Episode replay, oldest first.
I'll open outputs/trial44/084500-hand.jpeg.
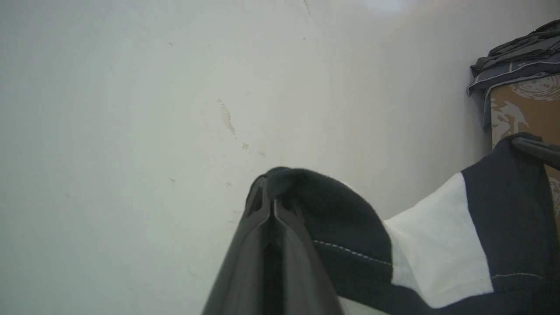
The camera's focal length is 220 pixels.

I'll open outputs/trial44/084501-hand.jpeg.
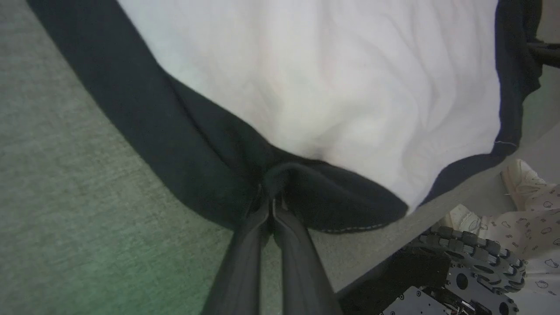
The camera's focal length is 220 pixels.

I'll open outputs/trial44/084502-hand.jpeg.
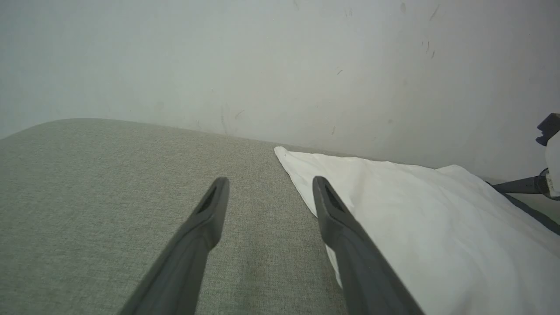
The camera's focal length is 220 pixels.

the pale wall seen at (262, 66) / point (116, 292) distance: 42.2 centimetres
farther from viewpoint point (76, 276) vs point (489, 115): Point (489, 115)
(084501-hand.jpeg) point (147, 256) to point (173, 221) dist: 1.6 centimetres
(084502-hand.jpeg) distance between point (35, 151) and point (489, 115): 84.7 centimetres
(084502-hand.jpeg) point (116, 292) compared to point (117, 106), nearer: Point (116, 292)
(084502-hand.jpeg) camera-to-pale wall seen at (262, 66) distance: 45.1 centimetres
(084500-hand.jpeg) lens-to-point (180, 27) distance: 52.1 centimetres
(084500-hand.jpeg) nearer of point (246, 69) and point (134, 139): Point (134, 139)
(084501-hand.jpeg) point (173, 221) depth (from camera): 9.0 centimetres
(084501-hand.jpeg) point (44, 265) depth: 7.6 centimetres
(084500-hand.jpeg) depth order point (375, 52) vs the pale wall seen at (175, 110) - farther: Point (375, 52)
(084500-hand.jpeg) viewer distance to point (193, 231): 49.0 centimetres
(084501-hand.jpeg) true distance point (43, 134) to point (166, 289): 7.7 centimetres
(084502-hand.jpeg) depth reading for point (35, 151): 25.3 centimetres
